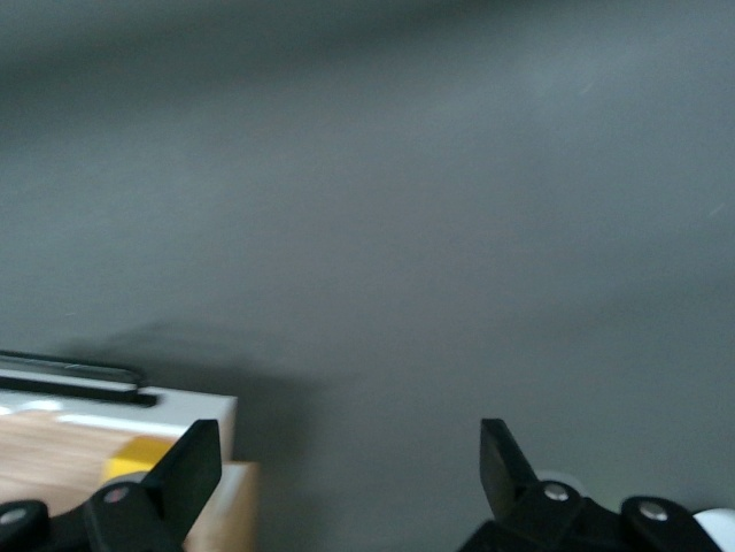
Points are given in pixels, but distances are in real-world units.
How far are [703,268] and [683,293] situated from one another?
4.1 cm

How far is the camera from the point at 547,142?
546 mm

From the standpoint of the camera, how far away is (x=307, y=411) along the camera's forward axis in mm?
596

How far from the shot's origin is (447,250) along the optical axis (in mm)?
565

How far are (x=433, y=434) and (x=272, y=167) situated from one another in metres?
0.410

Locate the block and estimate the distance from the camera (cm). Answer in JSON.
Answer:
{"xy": [139, 455], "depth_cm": 43.9}

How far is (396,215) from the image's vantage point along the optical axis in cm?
55.6

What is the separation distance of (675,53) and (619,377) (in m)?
0.415

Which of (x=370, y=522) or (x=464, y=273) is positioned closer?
(x=464, y=273)

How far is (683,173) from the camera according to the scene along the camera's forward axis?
558mm

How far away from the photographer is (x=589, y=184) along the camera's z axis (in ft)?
1.826

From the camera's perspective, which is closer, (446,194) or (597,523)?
(597,523)

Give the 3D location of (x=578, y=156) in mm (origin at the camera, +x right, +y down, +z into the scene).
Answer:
(259, -150, 550)

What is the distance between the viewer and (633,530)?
9.1cm

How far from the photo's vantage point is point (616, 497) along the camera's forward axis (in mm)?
632

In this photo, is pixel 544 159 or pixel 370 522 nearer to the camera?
pixel 544 159

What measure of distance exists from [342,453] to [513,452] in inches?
20.72

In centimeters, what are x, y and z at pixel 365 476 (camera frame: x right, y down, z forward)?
(-0.7, 27.6, 61.4)
